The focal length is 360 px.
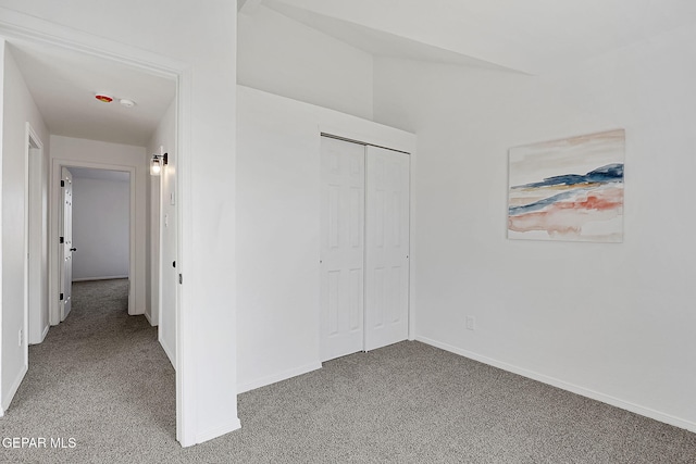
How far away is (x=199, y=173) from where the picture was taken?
1.95 metres

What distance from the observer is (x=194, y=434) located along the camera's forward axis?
6.42 ft

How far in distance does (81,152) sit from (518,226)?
15.8 feet

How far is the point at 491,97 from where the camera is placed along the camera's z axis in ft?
10.2

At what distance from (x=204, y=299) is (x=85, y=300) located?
491 centimetres

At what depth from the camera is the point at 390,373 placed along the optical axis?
9.55ft

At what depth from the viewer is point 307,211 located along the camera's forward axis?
294cm

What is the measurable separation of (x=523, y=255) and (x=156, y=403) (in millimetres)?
2898

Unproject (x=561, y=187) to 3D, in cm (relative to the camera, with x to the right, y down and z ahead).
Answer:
(158, -33, 269)

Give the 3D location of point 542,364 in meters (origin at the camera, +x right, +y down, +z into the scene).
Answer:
(1.51, 1.03, 2.82)

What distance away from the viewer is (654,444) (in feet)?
6.59

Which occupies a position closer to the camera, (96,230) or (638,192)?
(638,192)

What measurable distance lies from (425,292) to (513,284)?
2.99ft

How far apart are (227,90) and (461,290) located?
255cm

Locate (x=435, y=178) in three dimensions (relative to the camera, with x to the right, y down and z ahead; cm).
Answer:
(86, -52, 355)

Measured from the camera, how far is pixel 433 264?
11.8 ft

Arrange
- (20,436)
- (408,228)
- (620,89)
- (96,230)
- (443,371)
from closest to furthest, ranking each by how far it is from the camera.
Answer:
(20,436) → (620,89) → (443,371) → (408,228) → (96,230)

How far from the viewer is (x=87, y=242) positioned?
762 cm

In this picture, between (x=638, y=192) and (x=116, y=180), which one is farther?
(x=116, y=180)

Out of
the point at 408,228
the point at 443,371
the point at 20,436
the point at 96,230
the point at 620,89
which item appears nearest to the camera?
the point at 20,436

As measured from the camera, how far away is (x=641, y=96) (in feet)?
7.65

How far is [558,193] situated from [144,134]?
4.17 m

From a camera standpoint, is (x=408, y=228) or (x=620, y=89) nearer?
(x=620, y=89)
